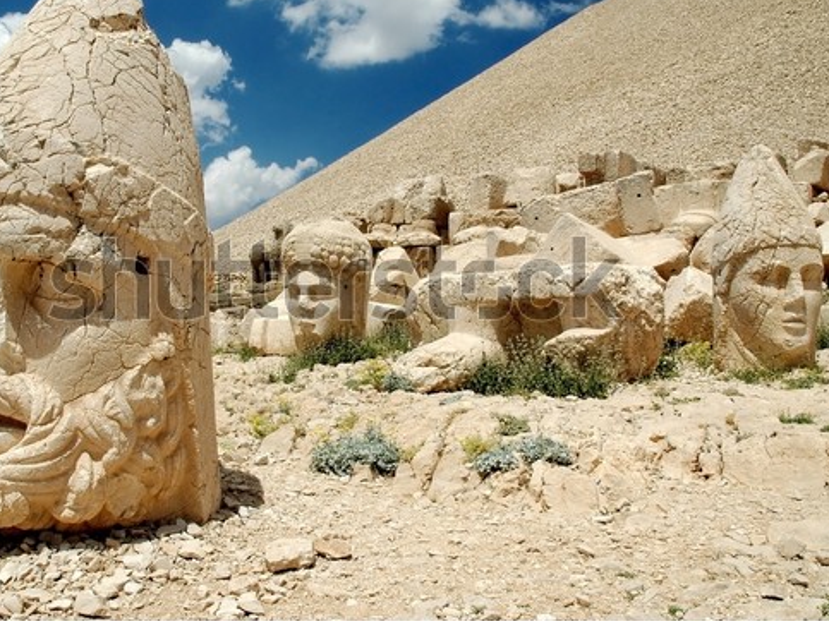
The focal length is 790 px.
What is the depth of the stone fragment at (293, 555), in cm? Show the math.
Edge pixels: (263, 559), (315, 550)
Real size ≈ 22.4 cm
Size in the image = √((315 - 263)² + (559 - 550)²) = 53 px
Depth = focal length · real size / size in the image = 790 · 22.4 / 53 = 333.9 cm
